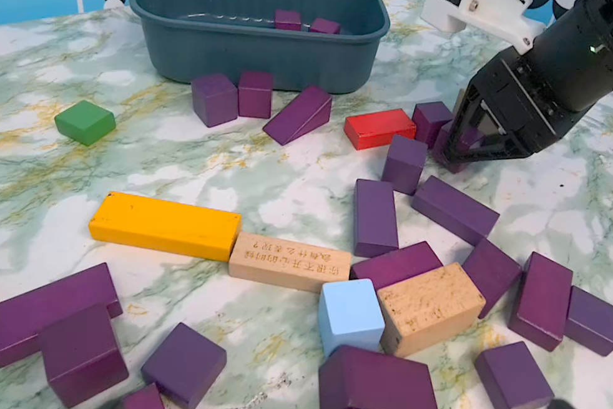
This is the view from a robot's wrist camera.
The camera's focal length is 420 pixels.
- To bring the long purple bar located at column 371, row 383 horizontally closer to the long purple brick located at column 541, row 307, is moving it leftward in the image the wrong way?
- yes
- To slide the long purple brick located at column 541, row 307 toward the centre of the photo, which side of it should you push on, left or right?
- right
